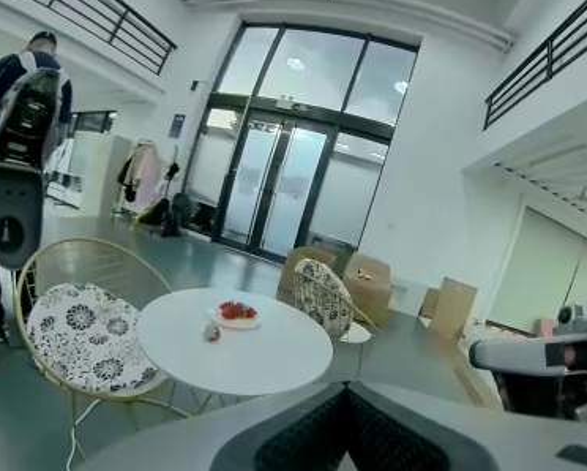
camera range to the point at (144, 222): 12.8 feet
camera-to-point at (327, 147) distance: 12.7 feet
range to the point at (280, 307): 2.6 feet
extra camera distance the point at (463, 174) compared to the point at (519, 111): 4.1 feet
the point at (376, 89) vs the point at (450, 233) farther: The point at (376, 89)
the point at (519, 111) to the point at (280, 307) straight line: 10.5 feet
